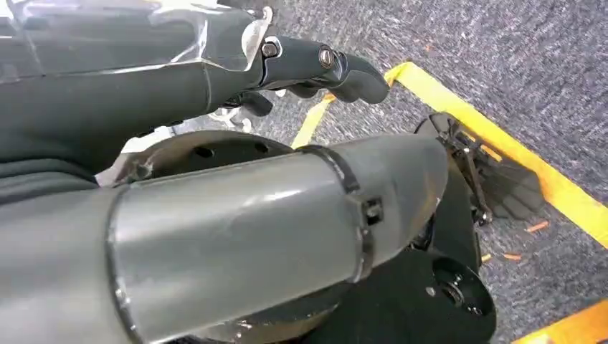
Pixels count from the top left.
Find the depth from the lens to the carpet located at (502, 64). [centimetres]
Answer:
approximately 54.1 centimetres
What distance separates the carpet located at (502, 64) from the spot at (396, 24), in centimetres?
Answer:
approximately 22.0 centimetres
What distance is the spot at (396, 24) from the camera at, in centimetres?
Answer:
approximately 64.2 centimetres
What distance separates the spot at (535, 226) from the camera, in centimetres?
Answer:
approximately 52.6 centimetres
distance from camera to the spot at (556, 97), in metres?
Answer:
approximately 0.503 metres
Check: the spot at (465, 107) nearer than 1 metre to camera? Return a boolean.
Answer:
true
